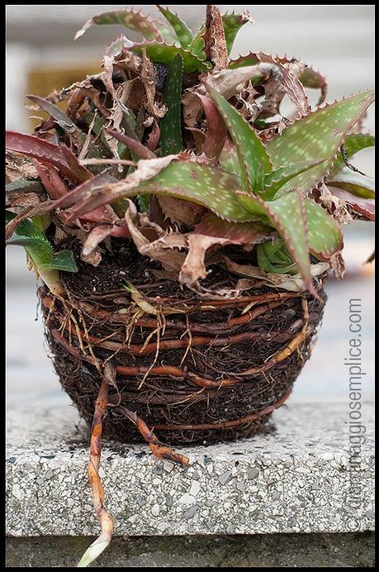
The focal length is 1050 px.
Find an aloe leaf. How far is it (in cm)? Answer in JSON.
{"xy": [196, 189], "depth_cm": 60.8}
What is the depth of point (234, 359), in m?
0.68
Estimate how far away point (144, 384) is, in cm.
68.5
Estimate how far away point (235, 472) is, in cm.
69.3
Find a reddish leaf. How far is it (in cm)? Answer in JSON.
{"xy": [48, 154], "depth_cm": 65.0}
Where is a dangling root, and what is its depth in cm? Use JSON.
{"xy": [94, 473], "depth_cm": 66.2}
